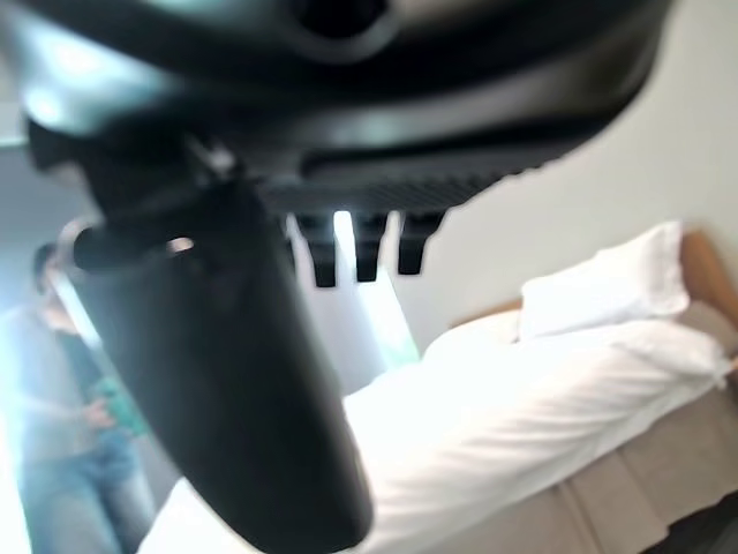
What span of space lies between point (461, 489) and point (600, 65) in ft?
2.263

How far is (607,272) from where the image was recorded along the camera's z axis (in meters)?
1.264

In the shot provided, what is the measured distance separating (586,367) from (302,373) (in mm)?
964

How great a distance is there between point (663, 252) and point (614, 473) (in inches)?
33.04

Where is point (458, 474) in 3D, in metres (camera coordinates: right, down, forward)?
(0.164, 0.336, 0.627)

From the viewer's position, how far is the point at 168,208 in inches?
2.39

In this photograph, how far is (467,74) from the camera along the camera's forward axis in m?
0.050

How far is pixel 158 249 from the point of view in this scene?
61 mm

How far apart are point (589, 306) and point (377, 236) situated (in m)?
1.387

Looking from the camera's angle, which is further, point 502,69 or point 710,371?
point 710,371

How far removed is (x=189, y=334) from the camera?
0.062m

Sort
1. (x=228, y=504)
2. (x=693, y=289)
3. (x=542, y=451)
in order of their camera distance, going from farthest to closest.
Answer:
(x=693, y=289)
(x=542, y=451)
(x=228, y=504)

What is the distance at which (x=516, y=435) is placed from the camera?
68.7 cm

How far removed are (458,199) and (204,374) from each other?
0.062m

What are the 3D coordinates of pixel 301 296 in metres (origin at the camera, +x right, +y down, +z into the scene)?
(-0.014, 0.002, 0.075)

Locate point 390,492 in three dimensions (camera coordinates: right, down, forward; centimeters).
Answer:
(3.9, 35.1, 59.9)

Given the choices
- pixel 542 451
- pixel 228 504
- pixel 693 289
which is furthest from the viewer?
pixel 693 289

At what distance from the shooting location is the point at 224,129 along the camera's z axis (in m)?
0.056

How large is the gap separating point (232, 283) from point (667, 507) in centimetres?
105.4

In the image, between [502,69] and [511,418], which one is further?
[511,418]

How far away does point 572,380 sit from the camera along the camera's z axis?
0.809 m

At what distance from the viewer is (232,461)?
6.8 cm

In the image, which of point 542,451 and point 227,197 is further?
point 542,451
